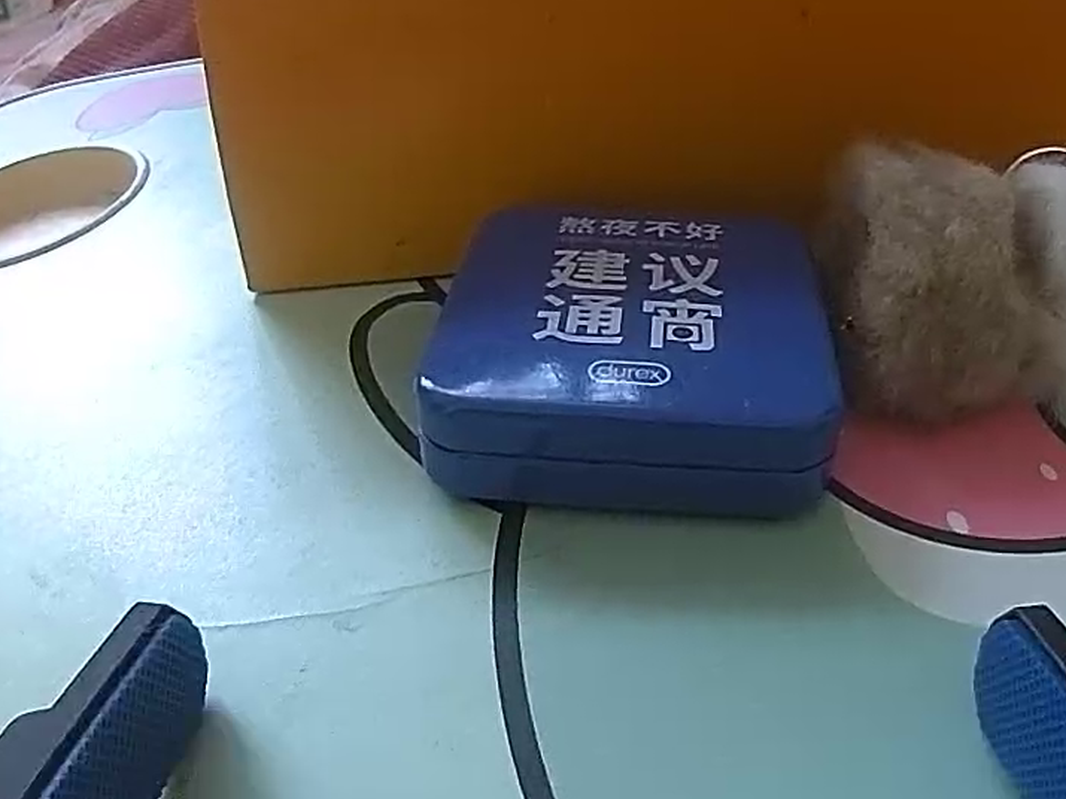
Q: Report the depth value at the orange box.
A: 17.4 cm
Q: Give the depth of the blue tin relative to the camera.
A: 14.4 cm
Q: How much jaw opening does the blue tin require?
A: 6.5 cm
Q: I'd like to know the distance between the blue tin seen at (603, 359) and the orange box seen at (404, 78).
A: 7.5 cm
